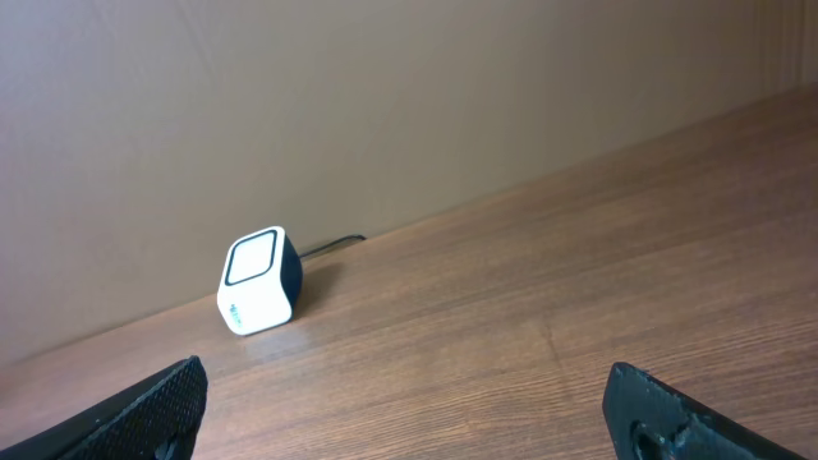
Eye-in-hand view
> In the direction the gripper is pointing, how far off is the scanner in millimetres? Just the number.
356
> With respect to the gripper, is the scanner located on the left or on the right?
left
